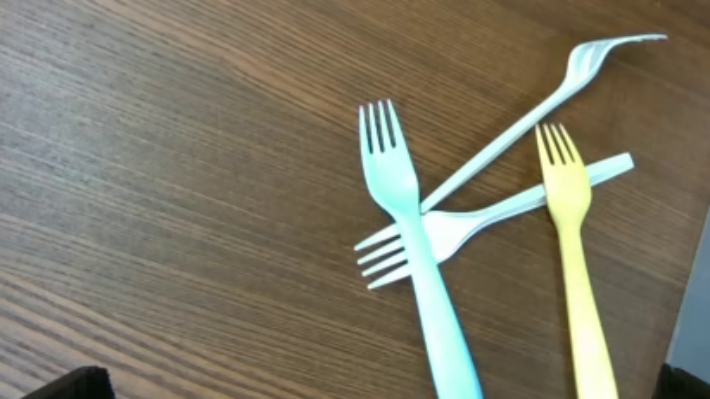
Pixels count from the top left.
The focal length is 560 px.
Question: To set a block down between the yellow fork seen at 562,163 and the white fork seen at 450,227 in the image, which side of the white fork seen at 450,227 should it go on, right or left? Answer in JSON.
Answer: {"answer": "right"}

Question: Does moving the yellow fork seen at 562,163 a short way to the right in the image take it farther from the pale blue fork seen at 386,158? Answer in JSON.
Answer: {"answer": "yes"}

